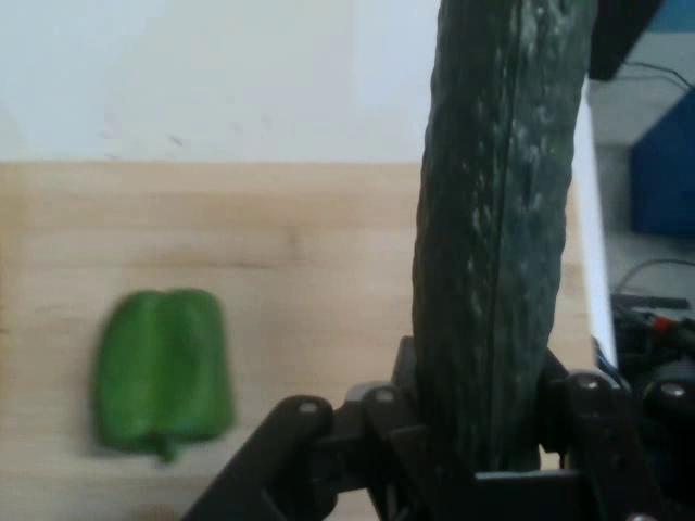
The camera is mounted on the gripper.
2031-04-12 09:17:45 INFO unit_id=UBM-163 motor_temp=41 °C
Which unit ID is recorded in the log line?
The unit ID is UBM-163.

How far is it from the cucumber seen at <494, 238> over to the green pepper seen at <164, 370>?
Approx. 22.5 cm

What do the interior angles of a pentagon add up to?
540 degrees

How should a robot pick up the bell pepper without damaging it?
Grip it gently around its sides, since its hollow walls can crack if squeezed too hard.

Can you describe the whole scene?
A dark cucumber is held upright in the view by a black gripper, over a pale wooden surface with a green bell pepper on the left. Behind the wood is a white surface. On the right, past the edge, there are cables, a blue object and some dark equipment.

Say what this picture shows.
A black gripper is holding a dark green cucumber above a light wooden surface where a green bell pepper lies.

